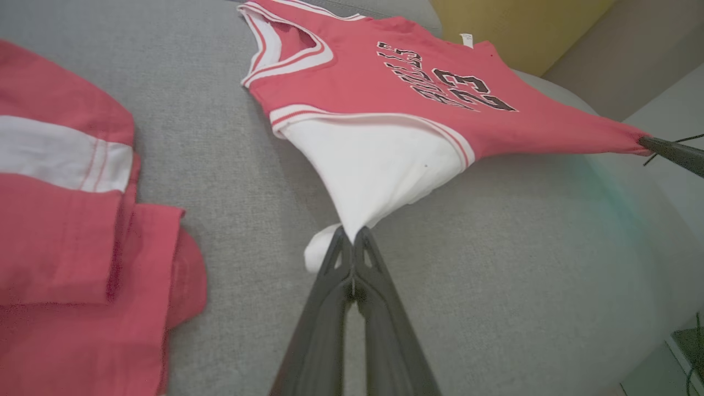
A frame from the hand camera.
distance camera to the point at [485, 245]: 22 cm
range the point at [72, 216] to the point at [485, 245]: 25 cm
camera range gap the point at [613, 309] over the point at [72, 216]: 16 cm
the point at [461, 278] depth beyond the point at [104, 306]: 9 cm
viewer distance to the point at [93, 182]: 13 cm
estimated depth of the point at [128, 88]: 18 cm
